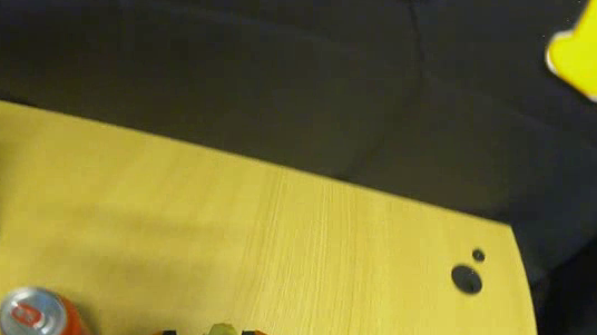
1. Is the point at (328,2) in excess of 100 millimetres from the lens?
Yes
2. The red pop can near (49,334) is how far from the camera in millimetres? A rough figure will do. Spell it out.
One hundred sixty-nine millimetres
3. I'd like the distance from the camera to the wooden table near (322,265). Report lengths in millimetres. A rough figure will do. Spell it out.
Four hundred fifteen millimetres
